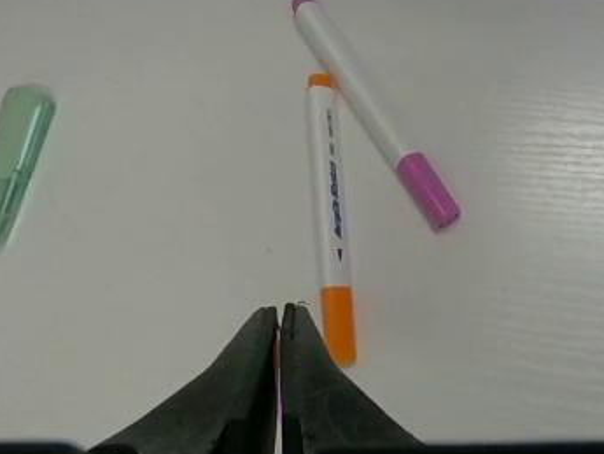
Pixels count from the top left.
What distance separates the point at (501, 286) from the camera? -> about 260 mm
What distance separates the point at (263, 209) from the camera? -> about 300 mm
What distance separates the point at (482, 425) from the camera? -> about 253 mm
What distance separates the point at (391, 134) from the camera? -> about 280 mm
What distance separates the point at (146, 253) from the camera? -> about 318 mm
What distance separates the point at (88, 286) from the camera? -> about 326 mm
